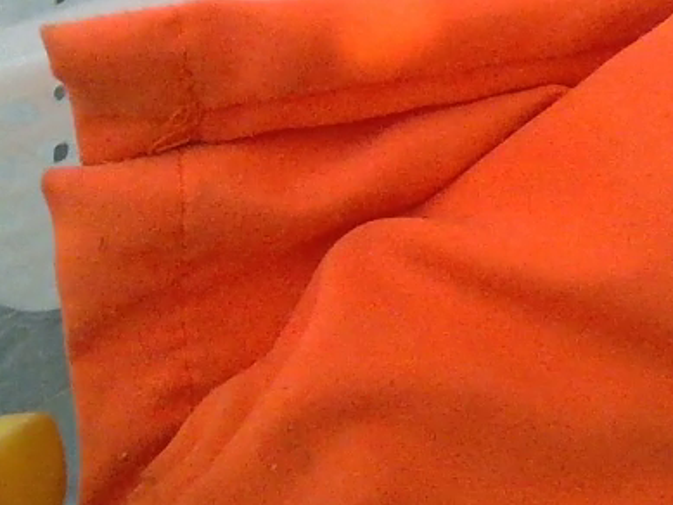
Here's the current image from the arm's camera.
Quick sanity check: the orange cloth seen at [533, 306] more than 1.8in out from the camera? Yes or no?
Yes
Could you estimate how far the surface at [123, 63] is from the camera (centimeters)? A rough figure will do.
It's about 8cm away.
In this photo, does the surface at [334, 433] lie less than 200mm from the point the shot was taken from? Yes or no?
Yes
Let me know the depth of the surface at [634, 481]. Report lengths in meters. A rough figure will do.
Close to 0.09m.
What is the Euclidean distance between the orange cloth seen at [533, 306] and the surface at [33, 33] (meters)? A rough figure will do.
Around 0.08m.
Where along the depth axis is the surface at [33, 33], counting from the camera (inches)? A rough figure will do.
4in.
